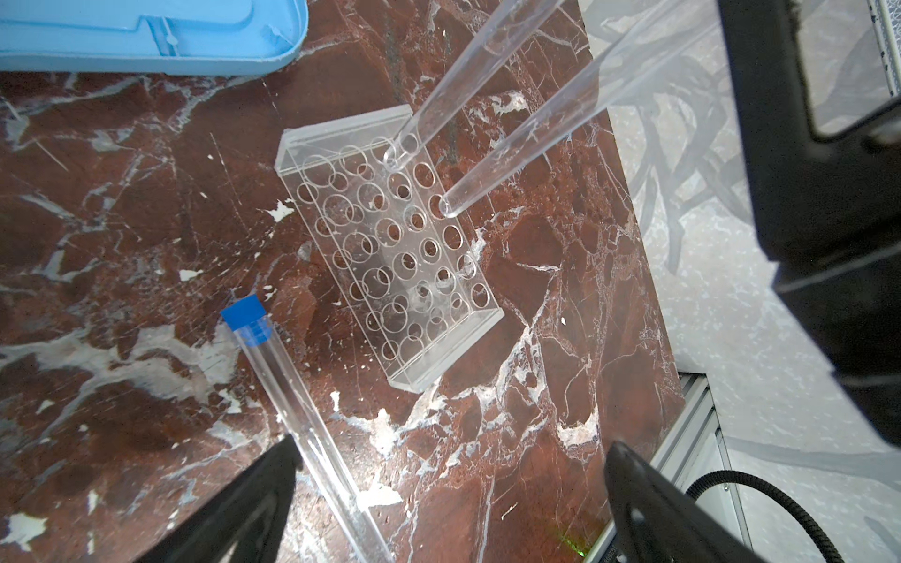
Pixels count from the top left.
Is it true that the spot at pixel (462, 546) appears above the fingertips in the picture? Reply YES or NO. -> NO
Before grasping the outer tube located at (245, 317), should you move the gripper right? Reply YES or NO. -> NO
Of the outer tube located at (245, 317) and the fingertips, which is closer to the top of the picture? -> the outer tube located at (245, 317)
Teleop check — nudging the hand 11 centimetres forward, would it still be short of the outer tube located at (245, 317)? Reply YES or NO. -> NO
